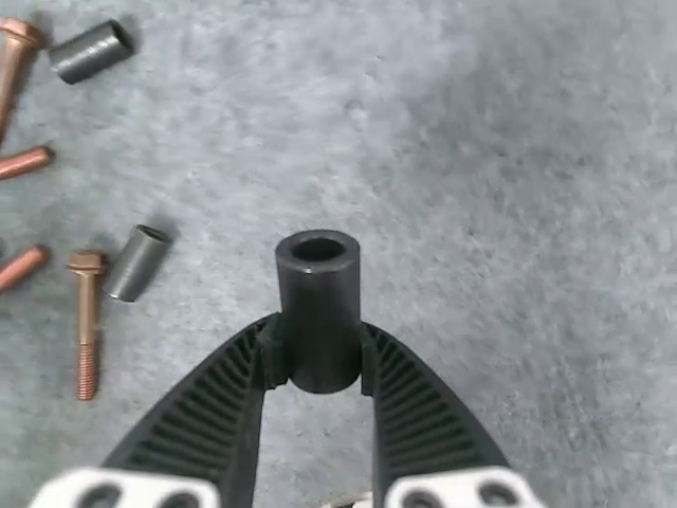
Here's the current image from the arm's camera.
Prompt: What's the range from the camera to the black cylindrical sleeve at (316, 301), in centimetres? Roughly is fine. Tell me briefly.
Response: Depth: 11 cm.

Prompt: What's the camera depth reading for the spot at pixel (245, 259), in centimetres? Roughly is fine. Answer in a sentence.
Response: That's 23 cm.

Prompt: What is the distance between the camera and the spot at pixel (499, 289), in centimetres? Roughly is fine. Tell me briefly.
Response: Somewhere near 22 cm.

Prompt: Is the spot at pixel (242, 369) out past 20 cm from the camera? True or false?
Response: false

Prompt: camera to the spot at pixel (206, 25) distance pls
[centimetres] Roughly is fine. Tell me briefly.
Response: Estimated at 23 cm.

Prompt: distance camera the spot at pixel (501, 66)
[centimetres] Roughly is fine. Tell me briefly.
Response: 22 cm.

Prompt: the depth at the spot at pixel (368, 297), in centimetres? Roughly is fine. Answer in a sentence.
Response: The spot at pixel (368, 297) sits about 23 cm away.

